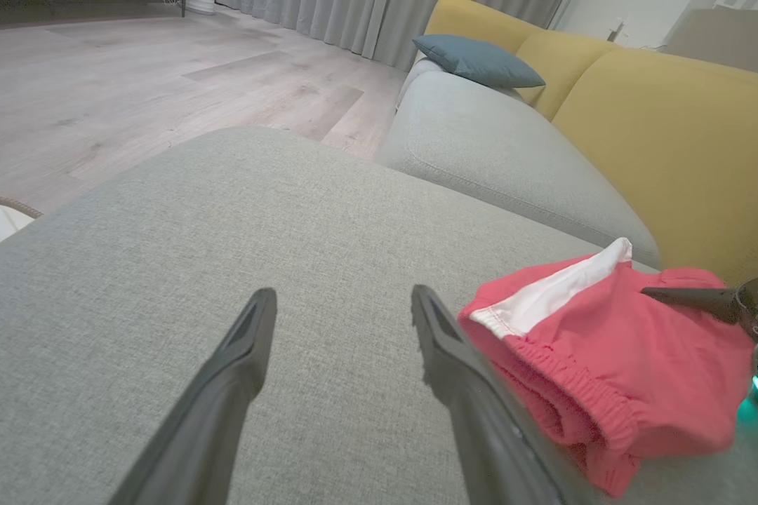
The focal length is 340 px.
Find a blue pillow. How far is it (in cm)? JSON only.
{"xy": [475, 59], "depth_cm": 146.4}
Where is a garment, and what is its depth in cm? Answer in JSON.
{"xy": [601, 365], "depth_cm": 16.7}
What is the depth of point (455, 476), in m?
0.17
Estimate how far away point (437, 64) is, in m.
1.61
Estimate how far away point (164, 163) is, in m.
0.33
